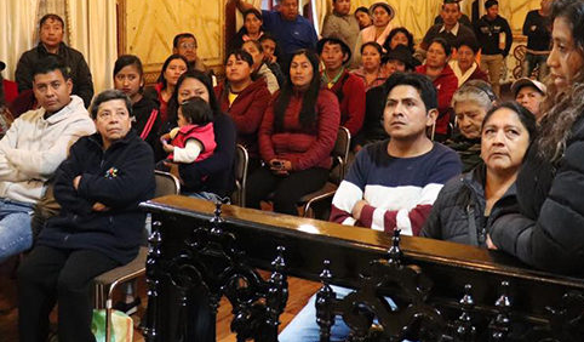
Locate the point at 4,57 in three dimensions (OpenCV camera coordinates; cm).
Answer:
(-205, -81, 609)

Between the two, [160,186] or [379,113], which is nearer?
[160,186]

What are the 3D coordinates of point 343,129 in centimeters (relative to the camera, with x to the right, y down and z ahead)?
(32, -26, 543)

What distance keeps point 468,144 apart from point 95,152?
6.07 ft

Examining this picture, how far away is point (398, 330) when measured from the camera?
1694mm

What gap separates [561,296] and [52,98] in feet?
10.1

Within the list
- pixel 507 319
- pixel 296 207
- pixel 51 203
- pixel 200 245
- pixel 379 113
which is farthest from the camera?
pixel 379 113

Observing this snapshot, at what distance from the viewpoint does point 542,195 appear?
176cm

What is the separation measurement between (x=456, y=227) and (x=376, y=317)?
102 cm

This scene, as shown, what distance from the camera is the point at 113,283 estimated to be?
11.4 feet

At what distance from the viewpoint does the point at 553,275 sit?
5.31ft

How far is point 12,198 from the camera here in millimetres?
4073

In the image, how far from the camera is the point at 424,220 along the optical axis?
3.15 meters

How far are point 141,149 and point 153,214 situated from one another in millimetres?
1774

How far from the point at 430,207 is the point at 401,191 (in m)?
0.13

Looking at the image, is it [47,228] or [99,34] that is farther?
[99,34]

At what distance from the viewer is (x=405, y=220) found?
316 centimetres

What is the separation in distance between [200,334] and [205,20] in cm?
618

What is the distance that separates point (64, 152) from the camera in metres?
4.02

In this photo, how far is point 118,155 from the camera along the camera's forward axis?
376cm

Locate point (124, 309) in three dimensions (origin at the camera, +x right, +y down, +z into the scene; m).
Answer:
(-0.81, 0.67, 4.15)

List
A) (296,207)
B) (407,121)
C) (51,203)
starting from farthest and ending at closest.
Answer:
(296,207) → (51,203) → (407,121)

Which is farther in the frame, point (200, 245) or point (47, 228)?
point (47, 228)
